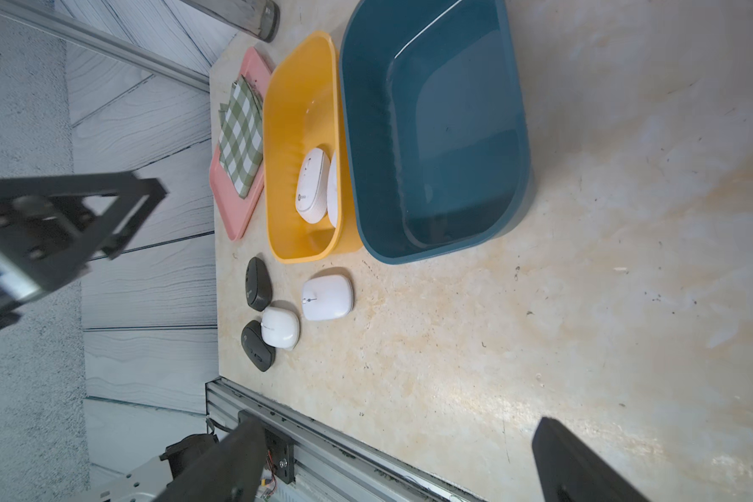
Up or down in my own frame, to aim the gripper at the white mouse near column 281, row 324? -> To aim directly at the white mouse near column 281, row 324, the end effector must shift, in its own frame, down.
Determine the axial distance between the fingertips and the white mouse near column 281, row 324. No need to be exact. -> The approach-axis offset between the TCP and the white mouse near column 281, row 324 is 30 cm.
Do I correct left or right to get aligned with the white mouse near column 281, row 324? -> Relative to the gripper, the white mouse near column 281, row 324 is on the left.
